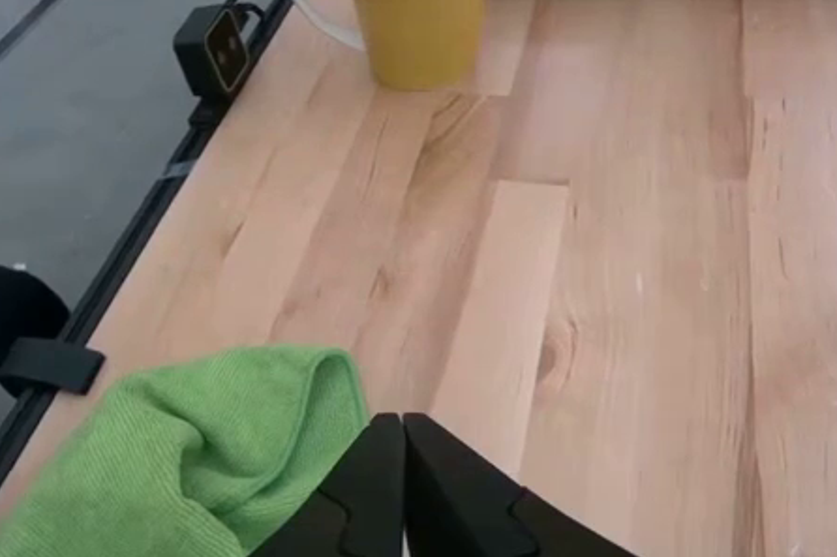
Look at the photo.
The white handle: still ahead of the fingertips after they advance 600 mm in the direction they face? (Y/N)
N

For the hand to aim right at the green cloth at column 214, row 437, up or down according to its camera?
down

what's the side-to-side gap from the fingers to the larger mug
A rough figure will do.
right: 34 mm

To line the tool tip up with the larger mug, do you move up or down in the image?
up

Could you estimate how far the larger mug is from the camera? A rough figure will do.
389 mm

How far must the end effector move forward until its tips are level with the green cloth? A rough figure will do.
140 mm

